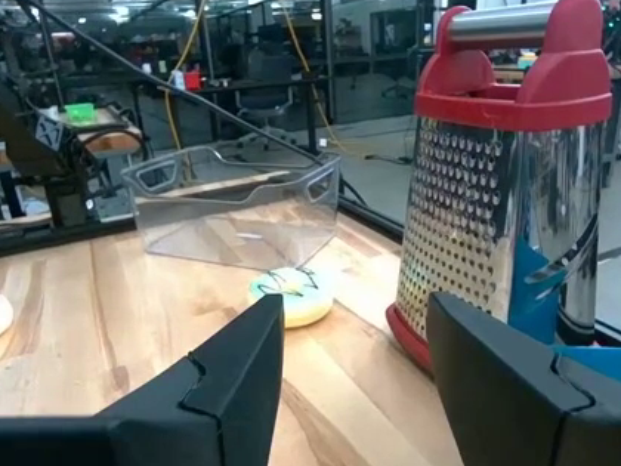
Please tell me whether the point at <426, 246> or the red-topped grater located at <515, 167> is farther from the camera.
point at <426, 246>
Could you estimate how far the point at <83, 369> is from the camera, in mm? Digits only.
404
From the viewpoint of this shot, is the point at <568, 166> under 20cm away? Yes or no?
no
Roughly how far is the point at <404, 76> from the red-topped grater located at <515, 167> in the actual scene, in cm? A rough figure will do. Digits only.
494
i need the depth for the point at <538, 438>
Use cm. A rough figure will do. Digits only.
6
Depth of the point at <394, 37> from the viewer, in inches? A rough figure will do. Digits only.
186
